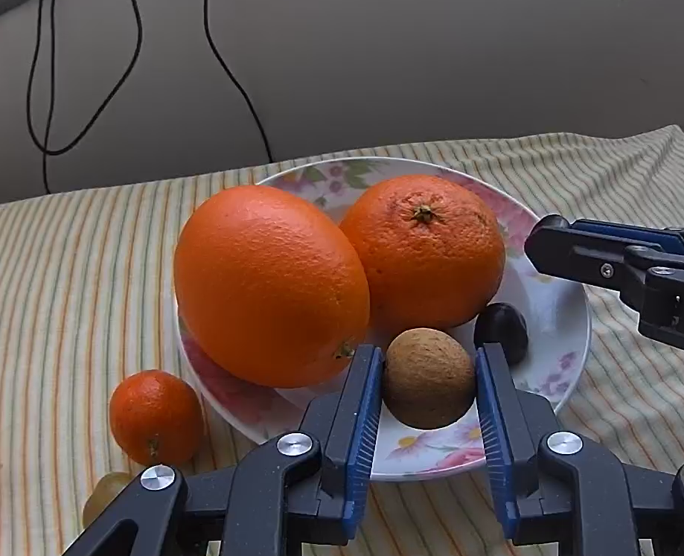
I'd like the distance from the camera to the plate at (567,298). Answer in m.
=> It's about 0.185 meters away.
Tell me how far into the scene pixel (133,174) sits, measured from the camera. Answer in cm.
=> 42.7 centimeters from the camera.
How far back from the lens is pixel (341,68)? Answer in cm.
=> It's about 40.9 centimeters away.
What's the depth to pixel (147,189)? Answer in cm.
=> Approximately 28.5 centimeters.
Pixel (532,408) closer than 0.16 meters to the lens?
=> Yep
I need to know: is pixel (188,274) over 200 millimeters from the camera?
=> Nope
